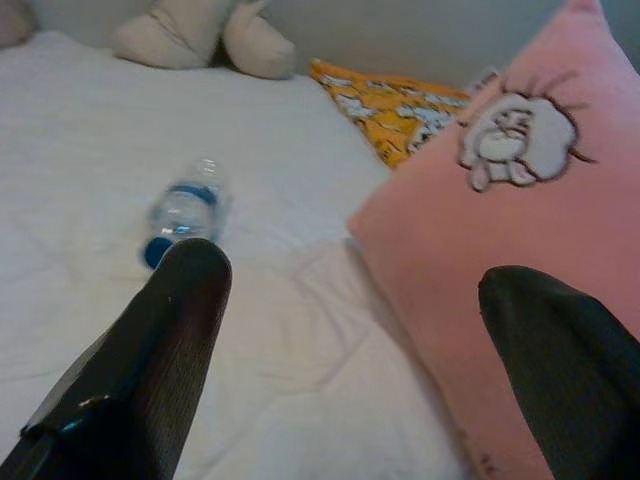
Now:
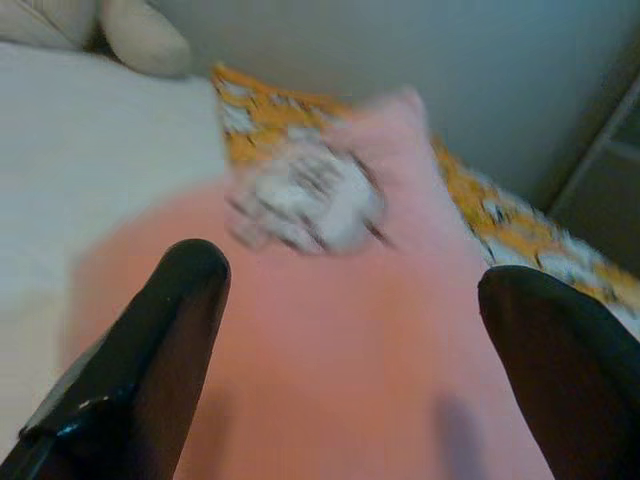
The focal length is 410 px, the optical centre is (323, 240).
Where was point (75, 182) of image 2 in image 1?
[281, 168]
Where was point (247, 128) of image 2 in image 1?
[369, 114]
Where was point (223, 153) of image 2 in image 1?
[360, 136]
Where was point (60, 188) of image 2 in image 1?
[275, 174]
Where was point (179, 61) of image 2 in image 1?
[289, 63]
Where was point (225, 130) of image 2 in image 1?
[355, 118]
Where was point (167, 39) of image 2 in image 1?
[279, 45]
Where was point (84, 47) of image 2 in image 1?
[209, 63]
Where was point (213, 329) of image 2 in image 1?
on the gripper
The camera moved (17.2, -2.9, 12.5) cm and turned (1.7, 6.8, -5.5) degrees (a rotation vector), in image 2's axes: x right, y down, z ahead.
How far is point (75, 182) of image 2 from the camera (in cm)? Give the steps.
In image 1: (281, 168)
Lens distortion: small
Without the rotation = (281, 168) rotated by (-1.7, -6.8, 5.5) degrees = (238, 173)
Parallax in x = 238 - 75 = 163 px
Pixels from centre = 238 - 323 = -85 px
Depth = (focal length * move right - pixels from centre * move ahead) / parallax = (410 * 17.2 - (-85) * 12.5) / 163 = (7052 - (-1062.5)) / 163 = 8114.5 / 163 = 49.8 cm
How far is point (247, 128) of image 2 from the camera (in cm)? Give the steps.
In image 1: (369, 114)
Lens distortion: small
Without the rotation = (369, 114) rotated by (-1.7, -6.8, 5.5) degrees = (331, 131)
Parallax in x = 331 - 247 = 84 px
Pixels from centre = 331 - 323 = 8 px
Depth = (focal length * move right - pixels from centre * move ahead) / parallax = (410 * 17.2 - 8 * 12.5) / 84 = (7052 - 100) / 84 = 6952 / 84 = 82.8 cm
